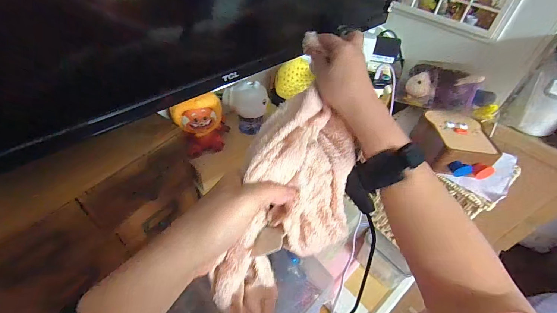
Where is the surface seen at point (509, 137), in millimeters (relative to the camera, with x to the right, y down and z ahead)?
(421, -34, 499)

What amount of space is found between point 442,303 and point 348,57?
0.279 metres

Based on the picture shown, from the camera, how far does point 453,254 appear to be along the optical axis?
0.257m

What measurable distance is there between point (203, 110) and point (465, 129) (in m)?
0.435

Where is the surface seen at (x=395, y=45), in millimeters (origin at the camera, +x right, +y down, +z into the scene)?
(236, -224, 552)

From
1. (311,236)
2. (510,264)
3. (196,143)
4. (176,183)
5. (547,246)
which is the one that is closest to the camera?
(311,236)

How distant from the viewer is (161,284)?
0.190 m

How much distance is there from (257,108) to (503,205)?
560 millimetres

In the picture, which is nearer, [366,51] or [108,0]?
[366,51]

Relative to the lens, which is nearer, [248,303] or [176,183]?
[248,303]

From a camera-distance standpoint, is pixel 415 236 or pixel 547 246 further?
pixel 547 246

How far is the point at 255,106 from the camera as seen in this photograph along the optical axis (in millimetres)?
441

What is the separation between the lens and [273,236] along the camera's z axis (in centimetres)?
24.0

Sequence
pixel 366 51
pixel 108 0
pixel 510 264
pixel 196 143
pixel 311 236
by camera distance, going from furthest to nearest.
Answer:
pixel 510 264 → pixel 108 0 → pixel 366 51 → pixel 196 143 → pixel 311 236

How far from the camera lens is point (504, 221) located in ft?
1.914

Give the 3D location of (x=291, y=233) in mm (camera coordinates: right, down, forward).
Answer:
(12, 73, 261)

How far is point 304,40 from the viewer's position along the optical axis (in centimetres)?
38.7

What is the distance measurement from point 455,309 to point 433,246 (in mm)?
60

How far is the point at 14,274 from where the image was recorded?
250 mm

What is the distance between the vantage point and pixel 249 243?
0.748 feet

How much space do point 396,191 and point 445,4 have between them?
436 mm

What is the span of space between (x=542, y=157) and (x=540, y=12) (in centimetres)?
24.0

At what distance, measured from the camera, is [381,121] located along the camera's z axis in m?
0.298
